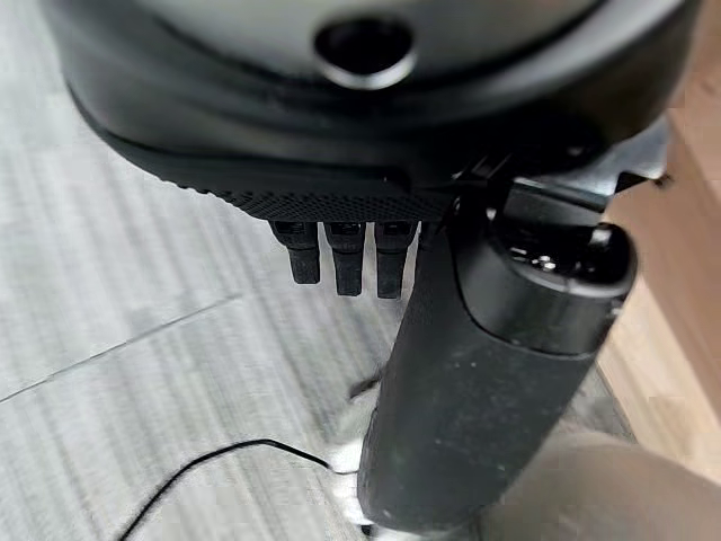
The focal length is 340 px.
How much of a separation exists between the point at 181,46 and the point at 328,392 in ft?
1.807

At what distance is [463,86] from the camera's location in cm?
4.6

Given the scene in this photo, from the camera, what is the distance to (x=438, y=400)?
0.223ft

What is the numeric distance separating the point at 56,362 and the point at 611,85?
712mm

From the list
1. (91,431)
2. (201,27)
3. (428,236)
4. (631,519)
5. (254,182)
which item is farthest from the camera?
(91,431)

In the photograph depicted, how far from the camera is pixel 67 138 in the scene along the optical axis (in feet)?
1.857

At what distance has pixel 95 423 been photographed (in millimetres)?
508

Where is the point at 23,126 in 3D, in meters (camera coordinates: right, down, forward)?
(-0.594, -0.262, 0.561)

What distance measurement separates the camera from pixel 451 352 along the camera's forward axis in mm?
63

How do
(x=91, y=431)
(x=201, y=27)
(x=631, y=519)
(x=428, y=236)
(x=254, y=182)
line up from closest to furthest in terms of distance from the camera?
1. (x=201, y=27)
2. (x=254, y=182)
3. (x=428, y=236)
4. (x=631, y=519)
5. (x=91, y=431)

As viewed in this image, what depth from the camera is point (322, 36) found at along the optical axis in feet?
0.140

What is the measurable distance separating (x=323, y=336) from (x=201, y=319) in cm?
19.7

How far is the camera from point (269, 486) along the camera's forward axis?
1.711ft

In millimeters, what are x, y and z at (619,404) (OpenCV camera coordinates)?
(417, 208, 587)

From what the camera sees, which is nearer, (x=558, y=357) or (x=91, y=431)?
(x=558, y=357)

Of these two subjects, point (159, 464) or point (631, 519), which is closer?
point (631, 519)

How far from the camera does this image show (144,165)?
0.207 feet

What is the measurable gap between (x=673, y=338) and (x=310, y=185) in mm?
680

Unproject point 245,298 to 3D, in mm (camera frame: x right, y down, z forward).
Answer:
(-217, 24, 559)

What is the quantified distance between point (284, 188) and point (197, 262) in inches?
22.30

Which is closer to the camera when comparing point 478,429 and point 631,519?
point 478,429

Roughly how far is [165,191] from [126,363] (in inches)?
11.14

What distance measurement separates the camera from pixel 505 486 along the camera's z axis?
7.4 cm
